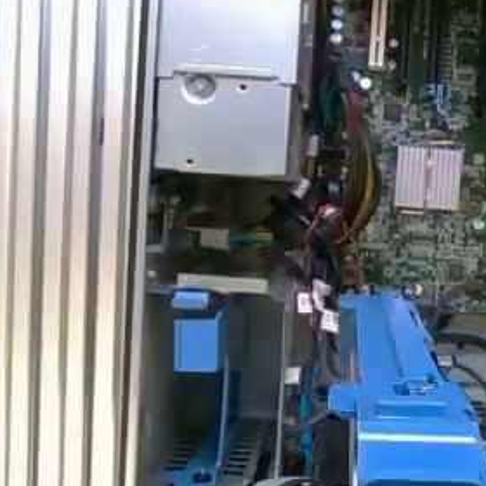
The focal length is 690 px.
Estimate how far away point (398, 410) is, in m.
0.115
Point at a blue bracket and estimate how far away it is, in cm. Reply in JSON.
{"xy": [422, 464], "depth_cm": 9.8}
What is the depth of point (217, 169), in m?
0.330
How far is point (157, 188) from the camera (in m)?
0.348
